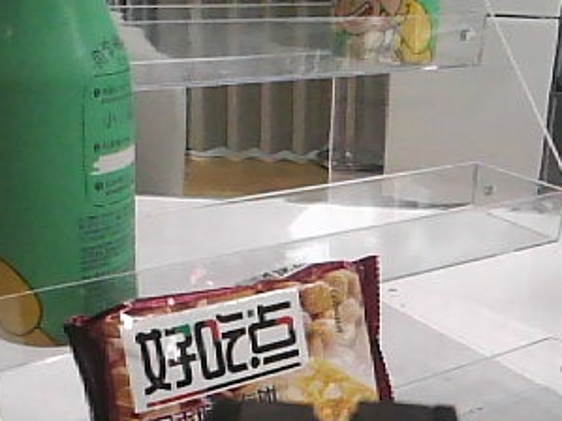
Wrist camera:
The depth of the spot at (62,91) is 0.35 m.
The distance from the spot at (376,386) to the spot at (62,91) is 0.18 m.
Measured in 3D, the distance from the spot at (170,378) to the spot at (324,296) is 0.08 m.
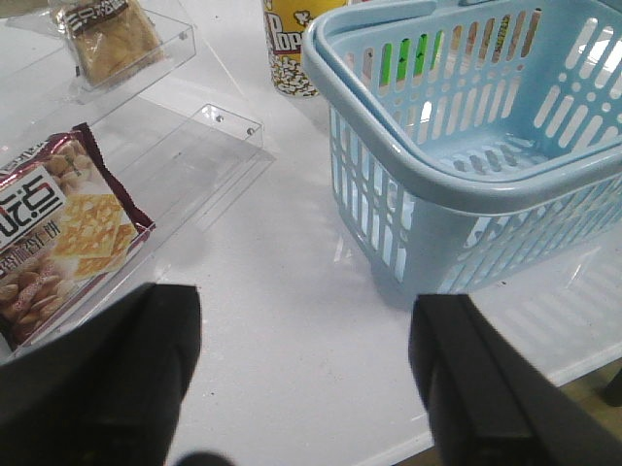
The depth of the spot at (406,80) is 0.45 m.
The distance from the spot at (574,223) to the spot at (17,120) is 0.62 m.
Measured in 3D, the distance from the spot at (599,424) to the spot at (417,442) is 0.31 m.
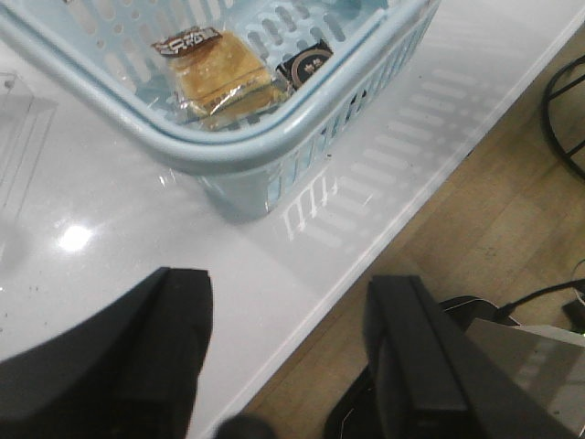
The depth of the spot at (96,48) is 0.36 m.
The distance from the spot at (133,108) to the spot at (526,264) is 1.19 m.
Measured in 3D, the distance from the spot at (439,303) to the spot at (37,31) is 1.07 m.
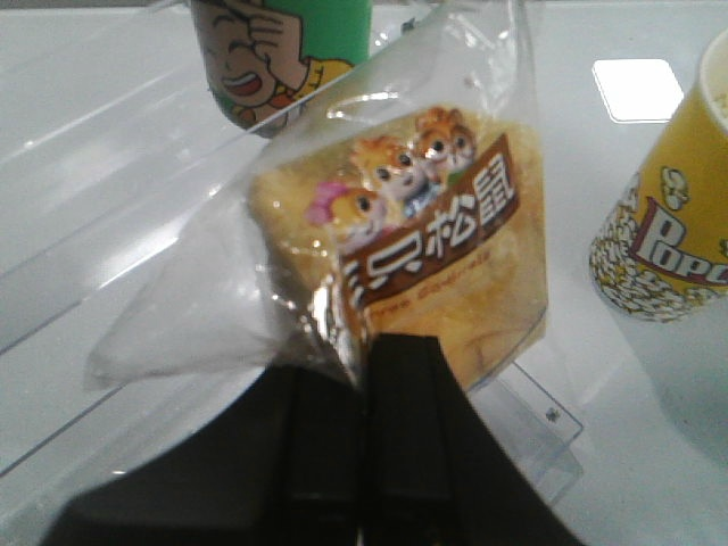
The depth of the spot at (152,181) is 0.46 m.
The distance from the spot at (173,258) to the spot at (325,92) is 0.05 m.
Measured in 3D, the distance from the spot at (284,371) to the spot at (152,181) is 0.40 m.
